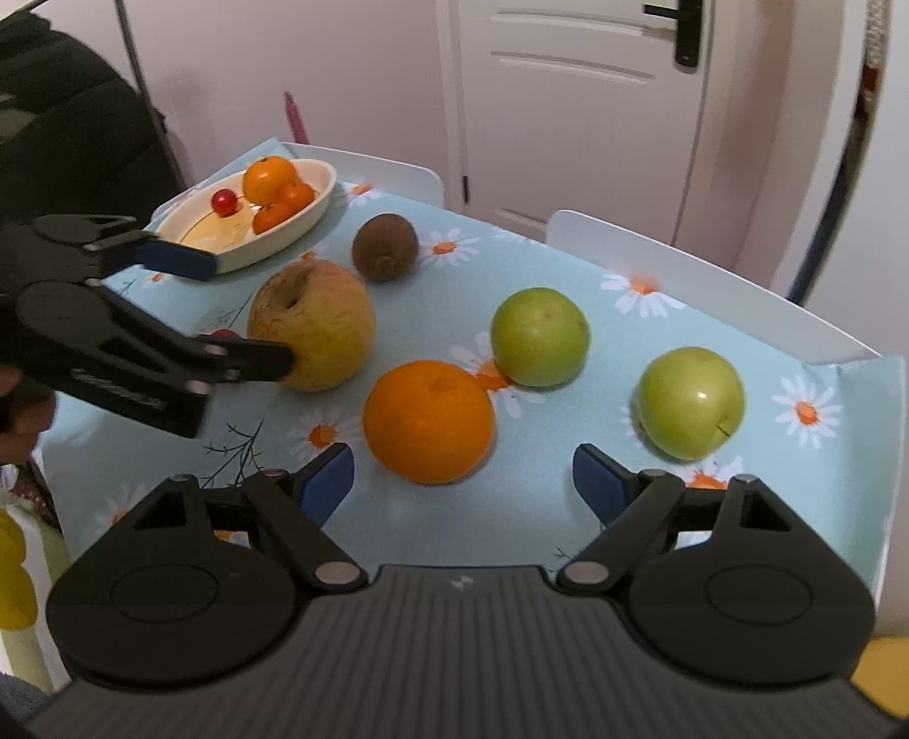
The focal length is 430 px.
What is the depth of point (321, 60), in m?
0.850
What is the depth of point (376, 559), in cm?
16.9
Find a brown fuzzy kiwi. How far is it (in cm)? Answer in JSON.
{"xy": [386, 247], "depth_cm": 28.3}
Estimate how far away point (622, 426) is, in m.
0.209
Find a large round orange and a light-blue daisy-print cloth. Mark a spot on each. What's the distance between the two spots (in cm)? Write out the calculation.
Large round orange: at (427, 414), depth ≈ 17.2 cm
Light-blue daisy-print cloth: at (816, 457), depth ≈ 17.5 cm
Difference across the image ≈ 22.3 cm
Depth difference = 17.5 - 17.2 = 0.3 cm
Total distance = √(difference across the image² + depth difference²) = √(22.3² + 0.3²) = 22.3 cm
